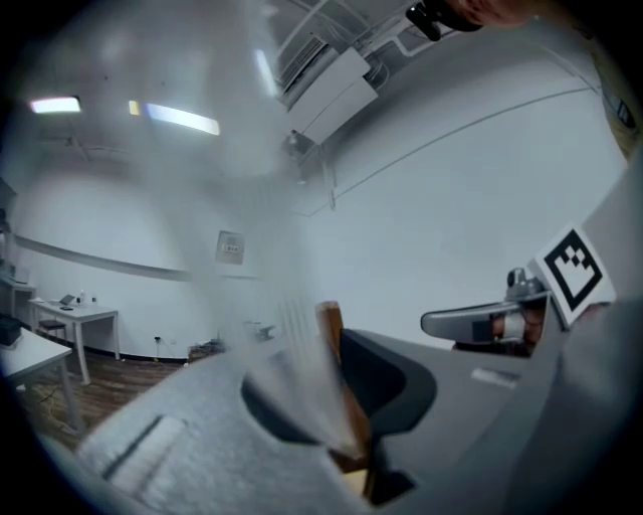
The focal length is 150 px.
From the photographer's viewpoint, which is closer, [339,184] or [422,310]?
[422,310]

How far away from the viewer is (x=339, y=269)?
1328 mm

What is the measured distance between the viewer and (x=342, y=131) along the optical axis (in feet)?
5.244

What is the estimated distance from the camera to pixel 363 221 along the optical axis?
1196 millimetres

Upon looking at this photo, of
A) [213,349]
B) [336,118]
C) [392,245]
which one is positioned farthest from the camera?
[213,349]

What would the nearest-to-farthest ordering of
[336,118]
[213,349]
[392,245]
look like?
1. [392,245]
2. [336,118]
3. [213,349]

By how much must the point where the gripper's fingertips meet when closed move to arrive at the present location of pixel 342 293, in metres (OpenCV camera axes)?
(0.121, 0.265, 1.150)

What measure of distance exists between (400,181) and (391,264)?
1.966 feet

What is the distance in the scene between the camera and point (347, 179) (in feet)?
4.713

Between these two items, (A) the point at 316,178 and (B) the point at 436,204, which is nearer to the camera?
(B) the point at 436,204

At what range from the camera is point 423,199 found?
838 millimetres

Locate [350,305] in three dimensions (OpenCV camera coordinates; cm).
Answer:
(18.7, 39.8, 117.6)

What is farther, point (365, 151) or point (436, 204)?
point (365, 151)

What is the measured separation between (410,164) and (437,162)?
0.645 ft

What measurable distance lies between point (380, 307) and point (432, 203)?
750 mm

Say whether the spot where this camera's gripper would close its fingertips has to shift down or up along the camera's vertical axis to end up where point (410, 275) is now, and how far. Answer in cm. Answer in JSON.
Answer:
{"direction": "down", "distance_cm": 6.5}

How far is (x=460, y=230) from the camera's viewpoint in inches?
26.05

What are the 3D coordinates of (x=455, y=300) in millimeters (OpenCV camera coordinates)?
(676, 234, 641)

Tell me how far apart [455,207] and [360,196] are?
0.754 meters

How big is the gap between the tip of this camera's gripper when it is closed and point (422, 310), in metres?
0.891

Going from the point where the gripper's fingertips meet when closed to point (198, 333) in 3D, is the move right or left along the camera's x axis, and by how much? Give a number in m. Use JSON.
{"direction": "left", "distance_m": 2.026}

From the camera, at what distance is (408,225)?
905mm

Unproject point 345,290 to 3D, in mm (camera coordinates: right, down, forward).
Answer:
(153, 288, 1244)

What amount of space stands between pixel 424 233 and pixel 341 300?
820mm

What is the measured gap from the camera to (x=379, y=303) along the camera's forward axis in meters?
0.989

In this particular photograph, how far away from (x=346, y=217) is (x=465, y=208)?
0.923 metres

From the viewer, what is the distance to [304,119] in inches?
47.31
